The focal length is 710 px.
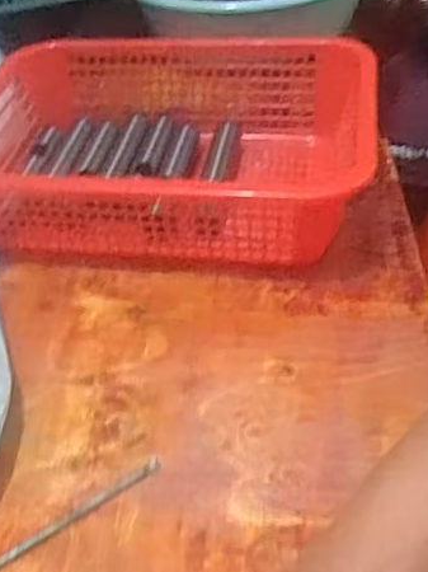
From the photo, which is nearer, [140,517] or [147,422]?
[140,517]

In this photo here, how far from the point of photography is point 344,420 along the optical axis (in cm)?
45.4

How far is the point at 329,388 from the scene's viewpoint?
475 millimetres

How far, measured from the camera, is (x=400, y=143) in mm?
933

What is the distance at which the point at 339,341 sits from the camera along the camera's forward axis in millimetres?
504

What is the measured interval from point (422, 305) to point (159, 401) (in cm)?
20.6

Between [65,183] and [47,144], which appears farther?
[47,144]

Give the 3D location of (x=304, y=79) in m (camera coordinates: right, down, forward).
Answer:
(0.081, -0.189, 0.669)

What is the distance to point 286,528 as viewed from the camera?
398 millimetres

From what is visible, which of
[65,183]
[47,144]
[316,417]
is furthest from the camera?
[47,144]

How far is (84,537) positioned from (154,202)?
0.240 meters

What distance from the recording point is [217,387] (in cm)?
48.1

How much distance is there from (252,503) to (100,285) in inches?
8.80

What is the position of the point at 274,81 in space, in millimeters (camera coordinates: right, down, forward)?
(55, -189, 676)

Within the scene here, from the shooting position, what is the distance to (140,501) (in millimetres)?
410

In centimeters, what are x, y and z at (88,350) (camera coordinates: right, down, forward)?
(-9.1, 4.7, 50.6)

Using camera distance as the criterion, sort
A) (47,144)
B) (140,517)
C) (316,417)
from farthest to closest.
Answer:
(47,144) > (316,417) > (140,517)

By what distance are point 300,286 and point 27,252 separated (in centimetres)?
22.4

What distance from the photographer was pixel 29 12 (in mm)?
716

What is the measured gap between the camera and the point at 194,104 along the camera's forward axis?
2.287ft

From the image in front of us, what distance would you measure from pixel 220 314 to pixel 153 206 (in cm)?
9.4

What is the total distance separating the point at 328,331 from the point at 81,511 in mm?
214

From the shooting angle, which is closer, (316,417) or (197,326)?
(316,417)
